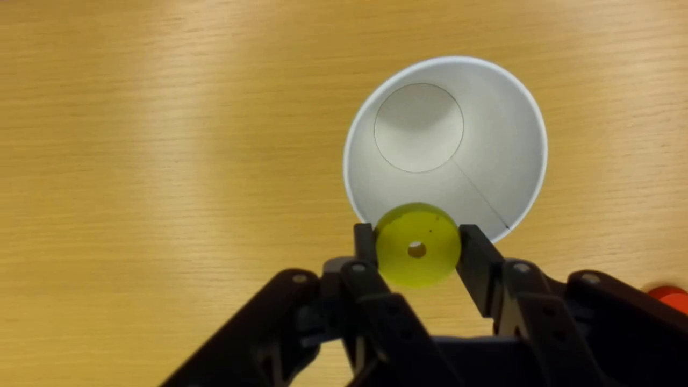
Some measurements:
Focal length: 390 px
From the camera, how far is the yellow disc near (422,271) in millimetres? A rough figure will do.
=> 160mm
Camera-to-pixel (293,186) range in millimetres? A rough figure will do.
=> 295mm
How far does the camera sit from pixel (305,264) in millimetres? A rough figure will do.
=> 314mm
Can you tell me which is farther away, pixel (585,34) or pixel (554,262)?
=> Pixel (554,262)
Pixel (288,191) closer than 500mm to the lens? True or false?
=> True
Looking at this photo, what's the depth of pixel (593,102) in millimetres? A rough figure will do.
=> 260mm
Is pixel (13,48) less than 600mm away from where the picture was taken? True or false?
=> True
